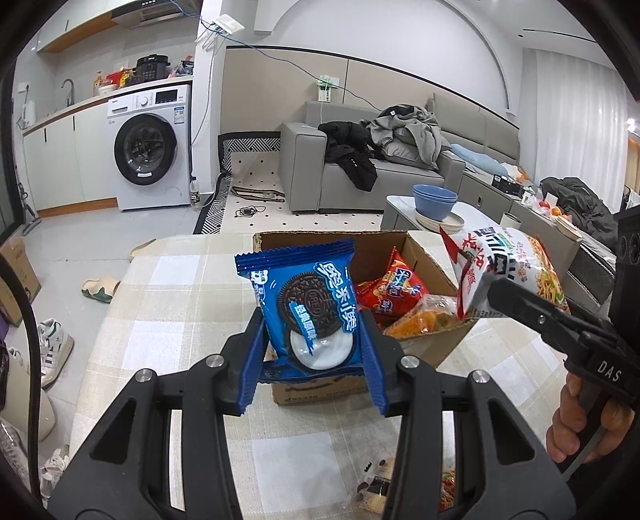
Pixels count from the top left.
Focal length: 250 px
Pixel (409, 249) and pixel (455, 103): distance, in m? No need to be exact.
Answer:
3.18m
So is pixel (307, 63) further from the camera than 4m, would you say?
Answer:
no
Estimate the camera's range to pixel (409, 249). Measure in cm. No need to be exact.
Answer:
38cm
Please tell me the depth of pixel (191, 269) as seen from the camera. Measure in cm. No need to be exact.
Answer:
45cm
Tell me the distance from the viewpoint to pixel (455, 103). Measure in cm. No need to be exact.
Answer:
234cm
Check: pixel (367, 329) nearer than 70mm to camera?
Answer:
no
